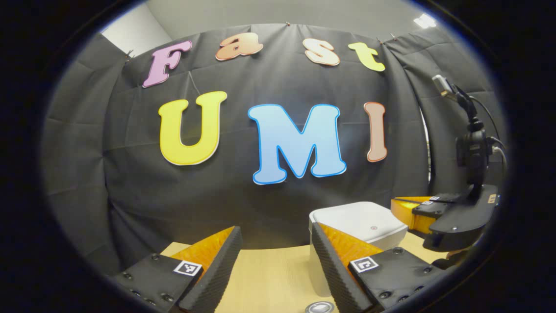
Prompt: Is pixel column 308, row 197 out past 30 cm from the camera?
Response: yes

Prompt: Depth reading at pixel column 280, row 156, in cm? Number only.
Response: 60.7

Prompt: How much distance lies between pixel column 369, row 81 and pixel column 308, row 197, point to point, in cm? Number only.
Response: 79.7

Prompt: Guess how far pixel column 256, row 153 is from the lens. Measure in cm. Number only.
Response: 60.1

Prompt: Is pixel column 369, row 81 nearer to the point the photo was taken from than pixel column 262, row 123?
Response: no

Prompt: Next, the distance between pixel column 162, row 164 and pixel column 231, row 85. Measure in cm. Number only.
Response: 50.1

